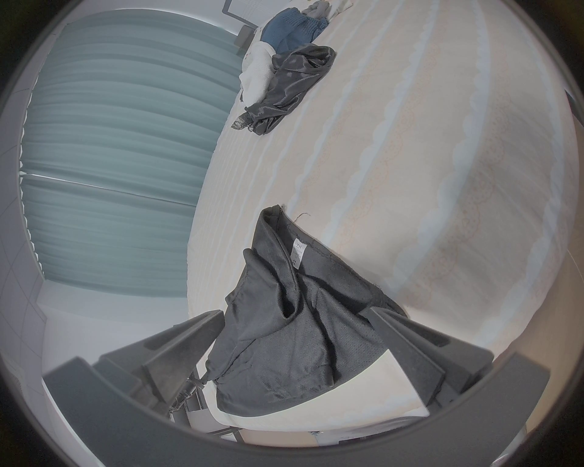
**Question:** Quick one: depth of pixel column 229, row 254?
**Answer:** Roughly 36.3 cm from the viewpoint.

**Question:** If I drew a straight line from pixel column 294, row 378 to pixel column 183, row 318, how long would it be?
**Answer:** Straight line: 267.8 cm.

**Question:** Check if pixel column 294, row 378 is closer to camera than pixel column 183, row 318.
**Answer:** yes

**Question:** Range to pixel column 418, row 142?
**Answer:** Around 9.2 cm.

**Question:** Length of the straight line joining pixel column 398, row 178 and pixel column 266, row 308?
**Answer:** Around 19.6 cm.

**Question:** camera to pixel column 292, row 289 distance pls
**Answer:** About 15.7 cm.

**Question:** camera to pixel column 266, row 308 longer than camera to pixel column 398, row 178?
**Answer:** yes

